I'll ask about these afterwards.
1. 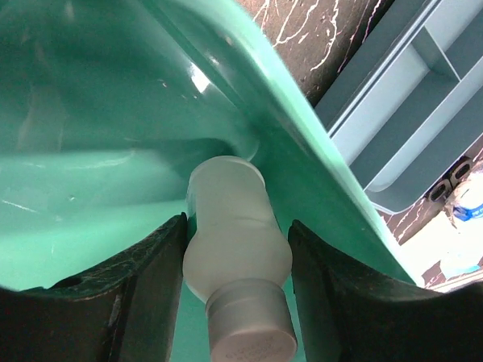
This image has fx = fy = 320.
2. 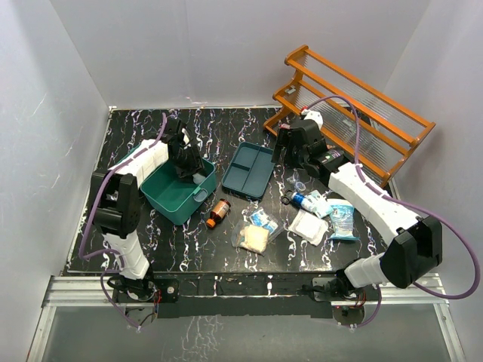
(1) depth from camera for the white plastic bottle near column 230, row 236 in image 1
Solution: About 0.112 m.
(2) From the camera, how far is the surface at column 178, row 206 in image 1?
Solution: Around 0.207 m.
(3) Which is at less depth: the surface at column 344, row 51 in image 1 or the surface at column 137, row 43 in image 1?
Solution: The surface at column 137, row 43 in image 1 sits closer.
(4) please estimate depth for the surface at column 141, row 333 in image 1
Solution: I'd estimate 0.075 m.
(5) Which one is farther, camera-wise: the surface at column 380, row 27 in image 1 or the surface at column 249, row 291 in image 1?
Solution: The surface at column 380, row 27 in image 1 is further away.
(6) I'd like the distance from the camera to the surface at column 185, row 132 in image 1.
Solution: The depth is 0.176 m.
